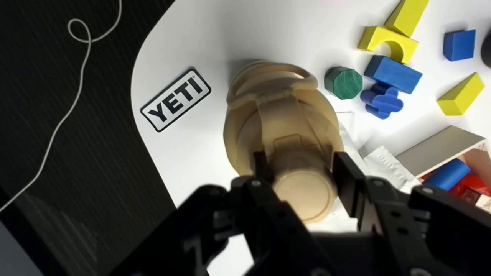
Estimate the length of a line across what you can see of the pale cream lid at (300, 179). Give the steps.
True size: about 4.3 cm
Edges: (288, 152), (319, 220)
Size in the image = sqrt((319 - 288)^2 + (220 - 152)^2) = 75 px
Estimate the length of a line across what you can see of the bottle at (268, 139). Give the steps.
True size: about 9.2 cm
Edges: (223, 133), (343, 150)
Size in the image = sqrt((343 - 223)^2 + (150 - 133)^2) = 121 px
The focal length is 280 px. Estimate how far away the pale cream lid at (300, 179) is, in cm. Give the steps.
Distance from the camera = focal length * true size / size in the image = 280 * 4.3 / 75 = 16.1 cm
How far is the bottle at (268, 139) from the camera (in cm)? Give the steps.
Distance from the camera = focal length * true size / size in the image = 280 * 9.2 / 121 = 21.3 cm
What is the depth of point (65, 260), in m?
1.568
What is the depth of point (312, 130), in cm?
17.6
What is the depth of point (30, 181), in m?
1.377
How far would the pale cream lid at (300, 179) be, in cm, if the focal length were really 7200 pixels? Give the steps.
Distance from the camera = focal length * true size / size in the image = 7200 * 4.3 / 75 = 412.8 cm
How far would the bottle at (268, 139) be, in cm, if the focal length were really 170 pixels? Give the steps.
Distance from the camera = focal length * true size / size in the image = 170 * 9.2 / 121 = 12.9 cm
